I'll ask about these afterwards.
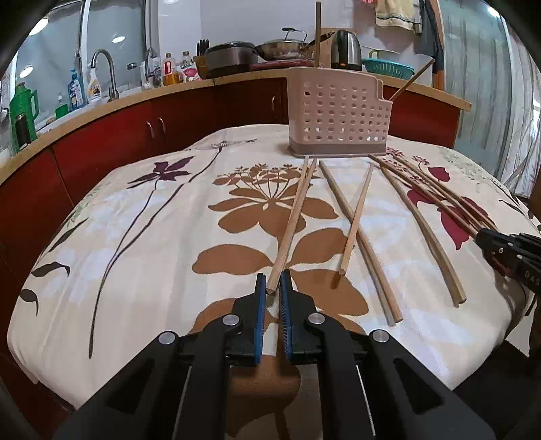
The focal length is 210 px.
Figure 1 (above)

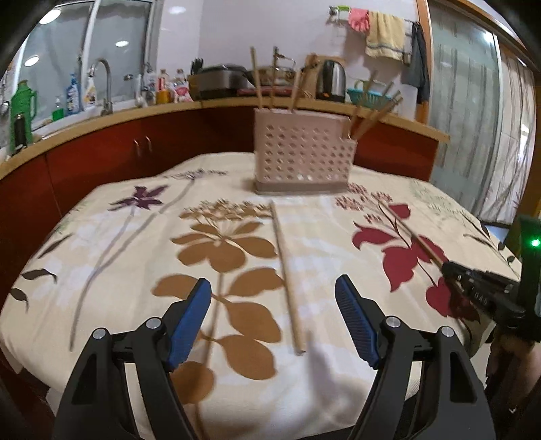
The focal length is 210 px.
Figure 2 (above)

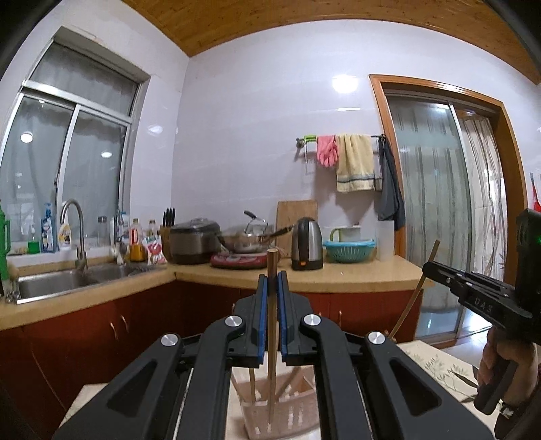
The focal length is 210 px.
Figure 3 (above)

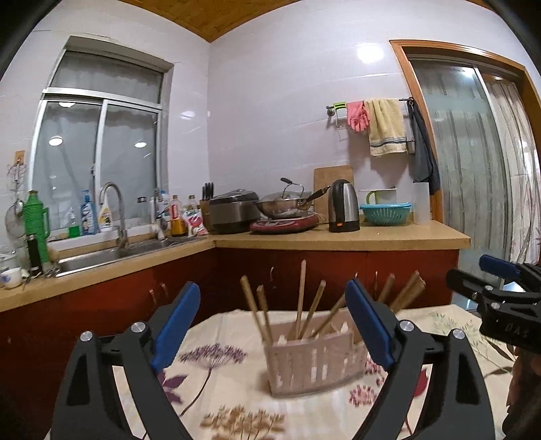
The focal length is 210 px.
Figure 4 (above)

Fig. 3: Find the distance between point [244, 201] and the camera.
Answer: 141.1 centimeters
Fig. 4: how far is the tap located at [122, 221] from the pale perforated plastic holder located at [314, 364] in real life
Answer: 117.3 centimeters
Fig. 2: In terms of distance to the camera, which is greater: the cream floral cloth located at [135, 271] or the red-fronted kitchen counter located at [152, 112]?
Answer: The red-fronted kitchen counter
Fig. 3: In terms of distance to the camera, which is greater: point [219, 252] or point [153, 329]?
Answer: Point [219, 252]
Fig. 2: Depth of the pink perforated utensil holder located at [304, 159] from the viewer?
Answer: 33.1 centimeters
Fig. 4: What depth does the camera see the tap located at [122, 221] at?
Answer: 95.8 centimeters
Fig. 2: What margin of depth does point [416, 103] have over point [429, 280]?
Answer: 64.5 centimeters
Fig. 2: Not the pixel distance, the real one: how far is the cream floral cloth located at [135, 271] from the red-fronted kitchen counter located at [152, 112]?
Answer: 75.3 centimeters
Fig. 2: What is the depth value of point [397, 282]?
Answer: 19.7 centimeters
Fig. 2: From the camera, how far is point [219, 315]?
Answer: 16.3 centimeters
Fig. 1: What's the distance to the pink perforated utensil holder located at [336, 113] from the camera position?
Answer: 27.0 centimeters
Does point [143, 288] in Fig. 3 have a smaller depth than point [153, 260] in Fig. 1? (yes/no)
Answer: No
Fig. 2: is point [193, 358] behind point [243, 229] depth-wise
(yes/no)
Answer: No
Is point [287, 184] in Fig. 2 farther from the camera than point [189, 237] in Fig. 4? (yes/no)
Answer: No
